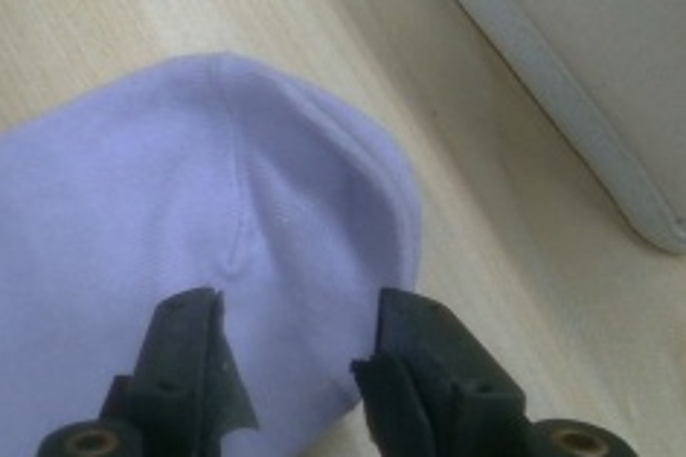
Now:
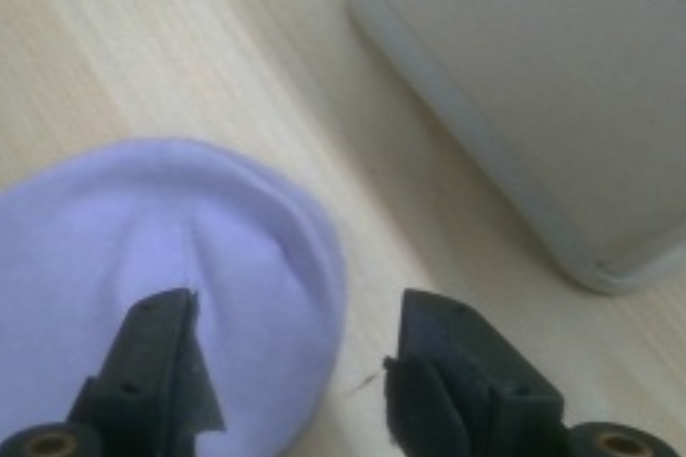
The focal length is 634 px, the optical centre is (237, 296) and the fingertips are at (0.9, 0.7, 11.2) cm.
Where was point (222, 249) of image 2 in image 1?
[281, 188]
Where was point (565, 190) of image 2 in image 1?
[649, 139]
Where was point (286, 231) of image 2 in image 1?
[352, 174]
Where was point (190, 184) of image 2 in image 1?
[246, 112]
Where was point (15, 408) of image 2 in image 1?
[51, 356]
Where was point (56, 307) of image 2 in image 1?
[97, 248]
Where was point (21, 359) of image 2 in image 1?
[57, 303]
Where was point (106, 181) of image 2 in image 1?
[152, 107]
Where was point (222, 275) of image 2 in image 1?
[281, 219]
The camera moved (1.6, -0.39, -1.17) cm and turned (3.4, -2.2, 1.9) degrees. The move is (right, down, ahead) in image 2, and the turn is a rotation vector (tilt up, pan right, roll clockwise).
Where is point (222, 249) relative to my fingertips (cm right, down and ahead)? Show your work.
Match in image 1: (281, 188)
Lens distortion: small
Without the rotation = (281, 188) rotated by (-3.4, 2.2, -1.9) degrees = (302, 224)
Parallax in x = 302 − 222 = 80 px
Pixels from centre = 302 − 237 = 65 px
Depth = (focal length × move right − pixels from centre × move ahead) / parallax = (634 × 1.6 − 65 × (-1.17)) / 80 = (1014.4 − (-76.05)) / 80 = 1090.45 / 80 = 13.6 cm
Right of the camera = (x − centre x) × depth / focal length = (222 − 237) × 13.6 / 634 = -0.3 cm
Down from the camera = (y − centre y) × depth / focal length = (249 − 296) × 13.6 / 634 = -1.0 cm
Offset = (right, down, depth) − fingertips = (-0.3, -1.0, 13.6) − (0.9, 0.7, 11.2) = (-1.2, -1.7, 2.4) cm
Between the fingers? no
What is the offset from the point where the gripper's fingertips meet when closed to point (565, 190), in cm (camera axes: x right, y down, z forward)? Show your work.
Match in image 1: (649, 139)
Lens distortion: small
Without the rotation = (649, 139) rotated by (-3.4, 2.2, -1.9) degrees = (674, 161)
Parallax in x = 674 − 565 = 109 px
Pixels from centre = 674 − 237 = 437 px
Depth = (focal length × move right − pixels from centre × move ahead) / parallax = (634 × 1.6 − 437 × (-1.17)) / 109 = (1014.4 − (-511.29)) / 109 = 1525.69 / 109 = 14.0 cm
Right of the camera = (x − centre x) × depth / focal length = (565 − 237) × 14.0 / 634 = 7.2 cm
Down from the camera = (y − centre y) × depth / focal length = (190 − 296) × 14.0 / 634 = -2.3 cm
Offset = (right, down, depth) − fingertips = (7.2, -2.3, 14.0) − (0.9, 0.7, 11.2) = (6.3, -3.0, 2.8) cm
Between the fingers? no
